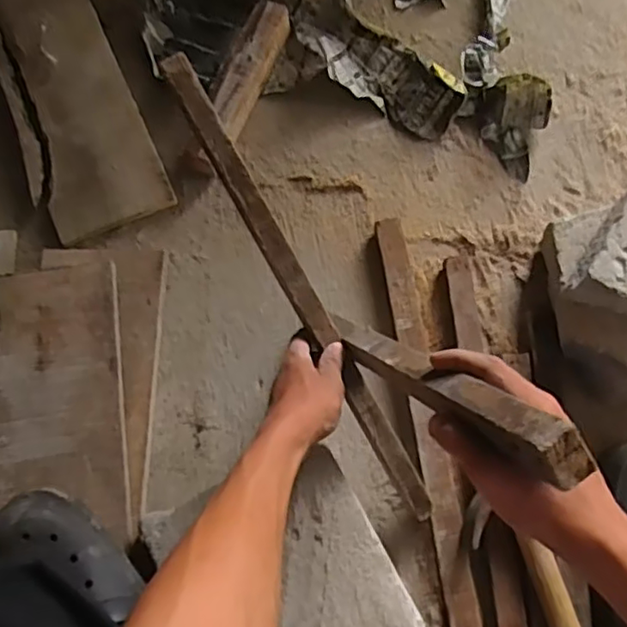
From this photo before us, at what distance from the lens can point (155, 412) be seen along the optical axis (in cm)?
71.3

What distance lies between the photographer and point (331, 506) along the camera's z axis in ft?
2.041

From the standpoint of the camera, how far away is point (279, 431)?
19.00 inches

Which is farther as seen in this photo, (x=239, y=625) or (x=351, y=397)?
(x=351, y=397)

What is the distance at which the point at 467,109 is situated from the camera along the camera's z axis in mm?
809

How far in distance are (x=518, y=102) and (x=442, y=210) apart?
0.166 meters

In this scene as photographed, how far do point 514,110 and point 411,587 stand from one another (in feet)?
1.892

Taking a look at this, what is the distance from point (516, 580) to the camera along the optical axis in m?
0.639

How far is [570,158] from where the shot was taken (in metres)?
0.799

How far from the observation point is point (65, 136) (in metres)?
0.794

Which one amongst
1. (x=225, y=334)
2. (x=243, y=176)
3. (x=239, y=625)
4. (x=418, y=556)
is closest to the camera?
(x=239, y=625)

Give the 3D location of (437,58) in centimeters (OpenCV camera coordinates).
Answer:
(16.7, -34.3, 85.3)

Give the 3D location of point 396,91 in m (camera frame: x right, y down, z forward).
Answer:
(0.108, -0.289, 0.823)

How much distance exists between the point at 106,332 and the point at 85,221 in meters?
0.158

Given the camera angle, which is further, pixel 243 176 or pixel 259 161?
pixel 259 161

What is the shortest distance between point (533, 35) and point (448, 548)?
0.668 metres

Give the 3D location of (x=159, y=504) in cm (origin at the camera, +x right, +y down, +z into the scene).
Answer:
(-16.8, 20.8, 68.9)

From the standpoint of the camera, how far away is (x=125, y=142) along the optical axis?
78.7 centimetres

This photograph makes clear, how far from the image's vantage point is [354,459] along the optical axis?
0.705 m

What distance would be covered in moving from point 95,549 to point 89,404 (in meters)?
0.158

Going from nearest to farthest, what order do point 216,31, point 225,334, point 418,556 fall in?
point 418,556, point 225,334, point 216,31

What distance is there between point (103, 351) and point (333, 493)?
292mm

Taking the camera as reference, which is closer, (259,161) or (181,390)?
(181,390)
